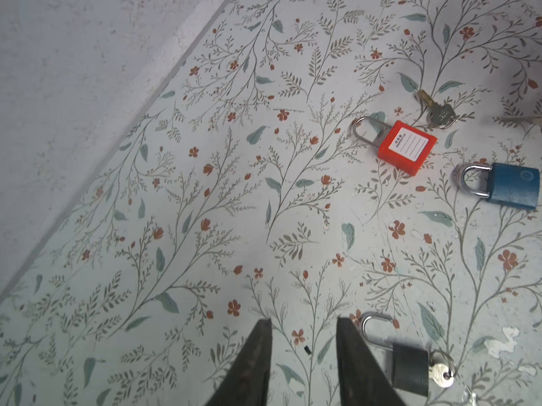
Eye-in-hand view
Suppose this picture is shown in a mirrored, selfie-style preview. Does the red padlock at (405, 147) appear on the left or right side of the blue padlock at (514, 182)?
Right
Viewing this photo upside down, on which side of the blue padlock at (514, 182) does the red padlock at (405, 147) appear: left or right?
Right
